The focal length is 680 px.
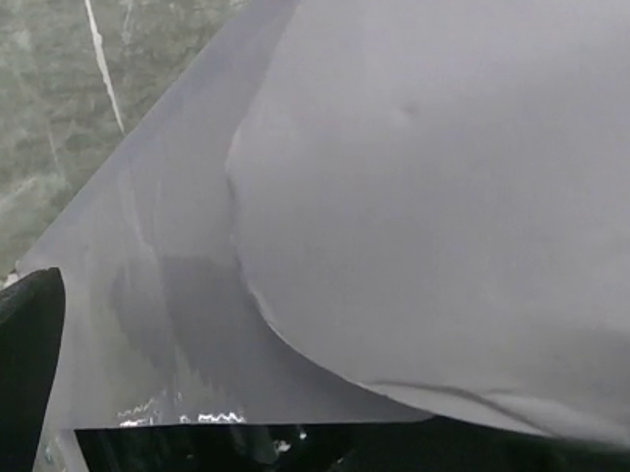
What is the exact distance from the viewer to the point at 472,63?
78 millimetres

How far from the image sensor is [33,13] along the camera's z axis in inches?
12.37

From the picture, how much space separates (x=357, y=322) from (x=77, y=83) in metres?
0.27

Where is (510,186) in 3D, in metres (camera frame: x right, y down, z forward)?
(0.021, -0.006, 0.078)

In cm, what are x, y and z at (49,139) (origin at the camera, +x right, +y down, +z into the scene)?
(-12.4, -4.5, 30.1)

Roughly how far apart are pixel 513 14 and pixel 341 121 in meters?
0.02

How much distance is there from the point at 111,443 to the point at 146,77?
191mm

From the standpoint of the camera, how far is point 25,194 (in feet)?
0.94

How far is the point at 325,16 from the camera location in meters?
0.09

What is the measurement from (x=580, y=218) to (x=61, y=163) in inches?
10.67

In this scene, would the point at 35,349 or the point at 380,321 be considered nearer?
the point at 380,321

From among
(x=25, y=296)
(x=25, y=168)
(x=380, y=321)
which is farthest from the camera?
(x=25, y=168)

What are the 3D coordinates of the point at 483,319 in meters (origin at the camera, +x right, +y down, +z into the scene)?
(0.019, 0.010, 0.083)

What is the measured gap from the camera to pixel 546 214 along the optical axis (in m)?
0.08

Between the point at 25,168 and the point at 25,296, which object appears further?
the point at 25,168

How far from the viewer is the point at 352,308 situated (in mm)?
94

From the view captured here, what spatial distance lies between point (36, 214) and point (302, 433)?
0.484 ft

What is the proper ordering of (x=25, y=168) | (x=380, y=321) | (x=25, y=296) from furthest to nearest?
(x=25, y=168)
(x=25, y=296)
(x=380, y=321)

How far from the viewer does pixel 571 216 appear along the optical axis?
0.248 ft

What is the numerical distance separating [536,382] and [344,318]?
0.086 ft

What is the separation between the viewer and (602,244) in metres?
0.07

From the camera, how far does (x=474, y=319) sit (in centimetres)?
8.4
